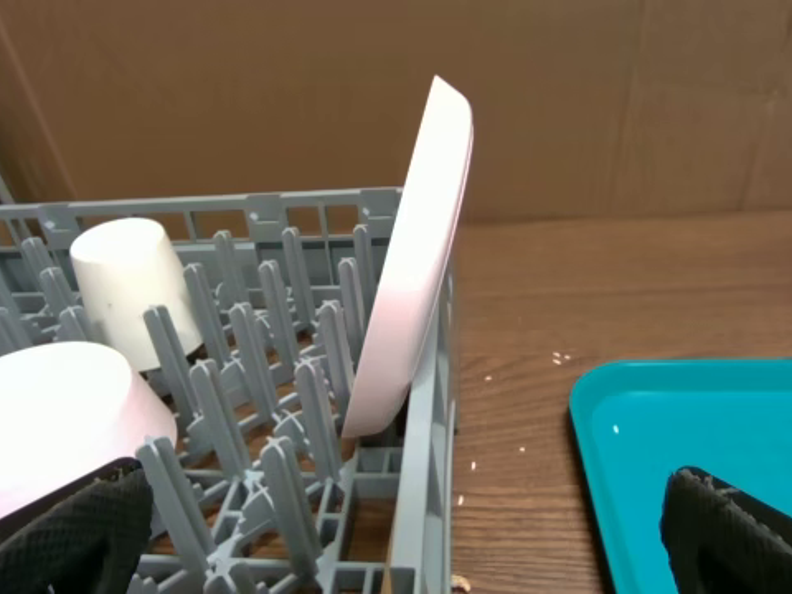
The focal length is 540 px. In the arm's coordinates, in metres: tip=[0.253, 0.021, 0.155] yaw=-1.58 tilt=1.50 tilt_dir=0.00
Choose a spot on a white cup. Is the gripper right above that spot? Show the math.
White cup: pixel (122, 254)
Spot straight below the gripper: below the image
Error right in the image ≈ -0.184 m
Error up in the image ≈ 0.239 m
Image right, in the arm's axes = (cos(yaw), sin(yaw)) = (cos(-1.58), sin(-1.58)) = (-0.009, -1.000)
Image up, in the arm's axes = (-sin(yaw), cos(yaw)) = (1.000, -0.009)
Move = error right × image right + error up × image up = -0.184 × (-0.009, -1.000) + 0.239 × (1.000, -0.009) = (0.241, 0.182) m
Goal = tip + move = (0.253, 0.021) + (0.241, 0.182) = (0.494, 0.203) m
Distance to move = √(0.241² + 0.182²) = 0.302 m
Lined up (within 0.02 m)? 0.302 ≥ 0.02, so no
